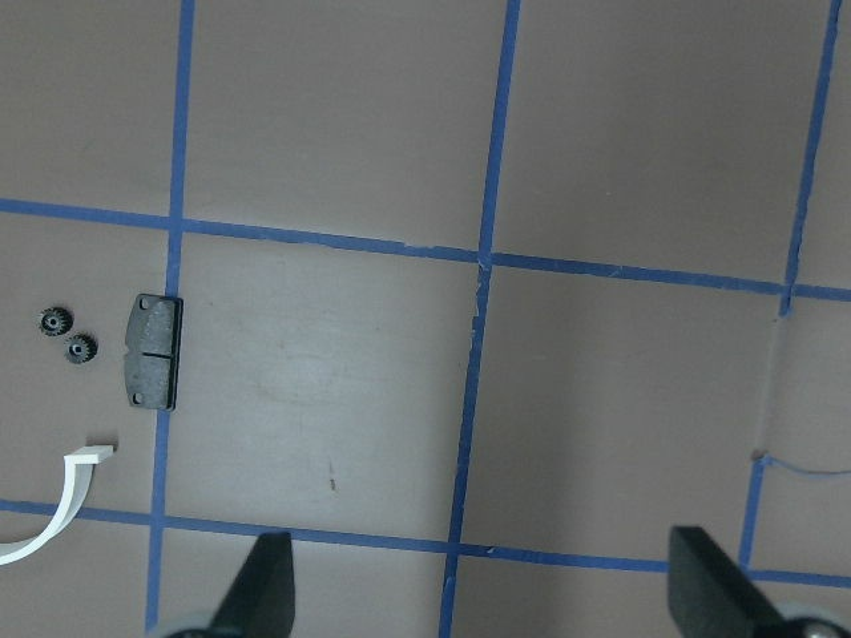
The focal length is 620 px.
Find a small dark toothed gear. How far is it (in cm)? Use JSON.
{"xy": [55, 319], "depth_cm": 47.5}
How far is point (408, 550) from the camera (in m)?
0.508
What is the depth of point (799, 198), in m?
0.481
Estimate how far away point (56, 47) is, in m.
0.460
